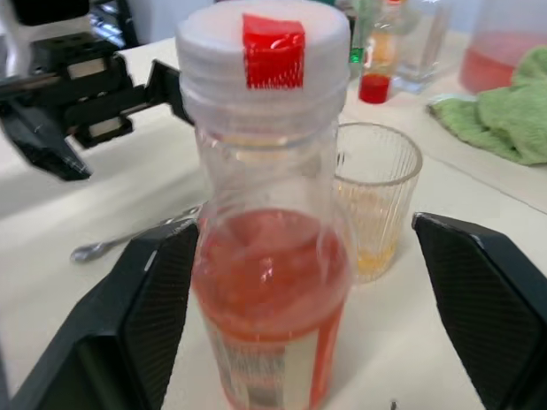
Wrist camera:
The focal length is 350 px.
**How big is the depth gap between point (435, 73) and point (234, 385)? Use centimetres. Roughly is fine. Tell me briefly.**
How much farther point (435, 73) is than point (234, 385) from the camera: 37 centimetres.

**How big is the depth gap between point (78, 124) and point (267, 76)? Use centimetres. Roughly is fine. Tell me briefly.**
How much farther point (78, 124) is than point (267, 76) from the camera: 14 centimetres.

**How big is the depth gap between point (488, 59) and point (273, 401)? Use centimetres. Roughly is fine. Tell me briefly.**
How much farther point (488, 59) is than point (273, 401) from the camera: 26 centimetres.

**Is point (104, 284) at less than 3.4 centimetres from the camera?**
no

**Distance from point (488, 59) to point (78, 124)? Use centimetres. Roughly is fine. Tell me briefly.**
The estimated distance from point (488, 59) to point (78, 124) is 46 centimetres.

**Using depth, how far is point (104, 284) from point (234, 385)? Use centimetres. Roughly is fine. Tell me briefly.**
The real-world distance between point (104, 284) and point (234, 385) is approximately 12 centimetres.

